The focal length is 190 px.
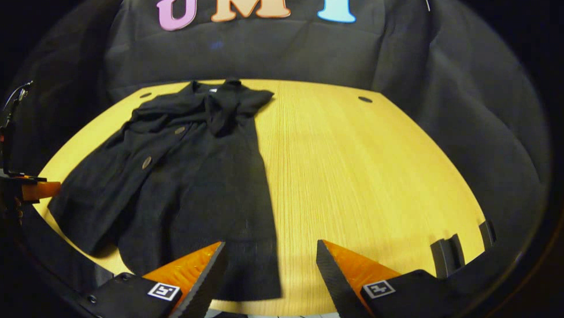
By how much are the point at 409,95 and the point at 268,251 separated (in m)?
1.036

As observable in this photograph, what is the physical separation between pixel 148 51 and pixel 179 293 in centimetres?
122.3

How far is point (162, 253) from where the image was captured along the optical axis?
0.151m

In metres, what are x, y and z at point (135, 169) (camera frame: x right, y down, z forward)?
(-0.237, 0.012, 0.242)

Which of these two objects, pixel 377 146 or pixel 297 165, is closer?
pixel 297 165

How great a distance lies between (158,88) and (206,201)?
774 millimetres

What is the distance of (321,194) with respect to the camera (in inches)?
10.13

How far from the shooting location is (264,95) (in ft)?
1.644

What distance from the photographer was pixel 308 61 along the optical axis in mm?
767

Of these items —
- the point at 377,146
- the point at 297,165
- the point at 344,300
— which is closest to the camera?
the point at 344,300

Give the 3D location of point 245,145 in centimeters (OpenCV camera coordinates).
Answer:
(-6.4, -2.9, 33.1)

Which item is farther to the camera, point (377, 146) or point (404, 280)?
point (377, 146)

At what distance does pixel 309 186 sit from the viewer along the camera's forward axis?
0.269m

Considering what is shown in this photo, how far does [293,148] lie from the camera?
341 mm

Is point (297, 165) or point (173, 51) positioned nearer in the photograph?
point (297, 165)

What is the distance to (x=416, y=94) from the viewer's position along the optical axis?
2.514 feet

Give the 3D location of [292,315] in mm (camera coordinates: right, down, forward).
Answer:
(14, 169, 123)

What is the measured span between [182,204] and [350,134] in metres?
0.362

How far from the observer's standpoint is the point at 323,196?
9.98 inches

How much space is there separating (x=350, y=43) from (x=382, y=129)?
0.555 meters

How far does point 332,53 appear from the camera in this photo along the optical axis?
2.363 ft

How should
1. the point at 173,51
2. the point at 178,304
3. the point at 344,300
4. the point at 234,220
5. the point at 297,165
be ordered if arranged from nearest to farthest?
the point at 178,304 → the point at 344,300 → the point at 234,220 → the point at 297,165 → the point at 173,51

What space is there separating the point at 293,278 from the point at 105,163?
393mm
